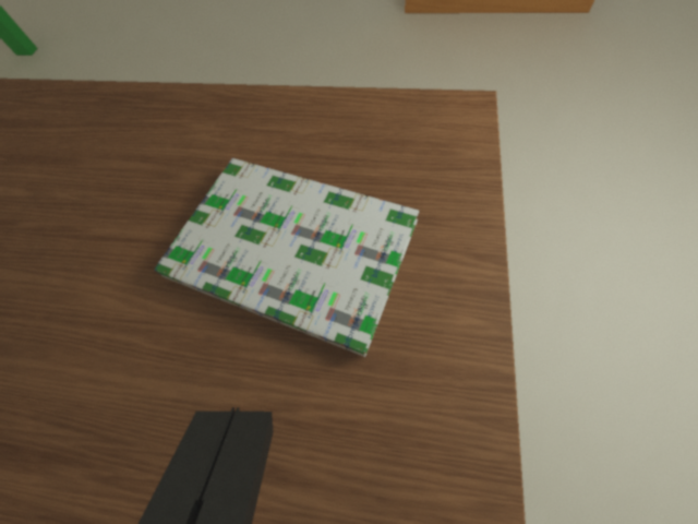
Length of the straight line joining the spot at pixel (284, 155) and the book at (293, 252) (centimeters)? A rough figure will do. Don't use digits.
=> Sixteen centimetres.
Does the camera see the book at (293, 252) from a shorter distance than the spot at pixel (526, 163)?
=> Yes.
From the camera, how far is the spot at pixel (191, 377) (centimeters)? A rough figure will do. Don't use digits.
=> Thirty-four centimetres.
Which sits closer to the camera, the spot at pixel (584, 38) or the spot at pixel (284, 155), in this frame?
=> The spot at pixel (284, 155).
